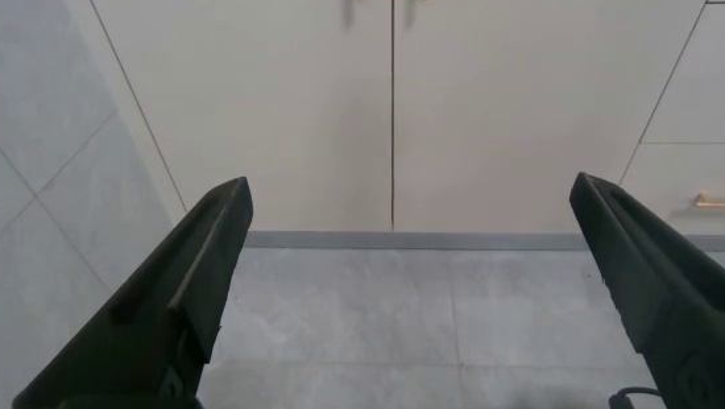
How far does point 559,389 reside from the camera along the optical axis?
0.758 m

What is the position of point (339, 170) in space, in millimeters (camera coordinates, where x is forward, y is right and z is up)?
(776, -41, 60)

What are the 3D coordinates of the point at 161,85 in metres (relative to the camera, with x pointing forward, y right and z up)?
(0.663, -0.304, 0.181)

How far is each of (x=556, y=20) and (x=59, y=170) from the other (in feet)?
2.260

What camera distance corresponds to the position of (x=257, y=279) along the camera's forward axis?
0.958 m

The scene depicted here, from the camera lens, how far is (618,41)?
1.930 feet

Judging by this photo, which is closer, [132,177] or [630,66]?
[630,66]

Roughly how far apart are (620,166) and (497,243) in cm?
31.9

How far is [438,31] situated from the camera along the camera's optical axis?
593 millimetres

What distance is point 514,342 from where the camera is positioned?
2.714 feet

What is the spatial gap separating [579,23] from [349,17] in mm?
314

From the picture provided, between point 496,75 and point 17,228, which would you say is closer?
point 17,228

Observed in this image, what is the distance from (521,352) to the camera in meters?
0.811

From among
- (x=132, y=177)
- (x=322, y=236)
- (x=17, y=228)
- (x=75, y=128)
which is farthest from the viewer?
(x=322, y=236)

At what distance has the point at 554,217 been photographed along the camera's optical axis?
0.838m

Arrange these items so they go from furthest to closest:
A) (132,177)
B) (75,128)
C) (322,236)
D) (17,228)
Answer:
(322,236), (132,177), (75,128), (17,228)

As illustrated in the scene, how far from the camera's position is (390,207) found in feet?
2.750

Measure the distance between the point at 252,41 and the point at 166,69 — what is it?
0.141 metres

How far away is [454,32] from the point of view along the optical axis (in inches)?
23.36

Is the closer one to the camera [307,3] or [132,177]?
[307,3]

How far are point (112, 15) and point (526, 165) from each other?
0.674 meters

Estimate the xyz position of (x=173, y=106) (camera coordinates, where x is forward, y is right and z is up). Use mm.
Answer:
(688, -297, 154)

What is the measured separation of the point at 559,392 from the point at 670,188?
43.3 cm
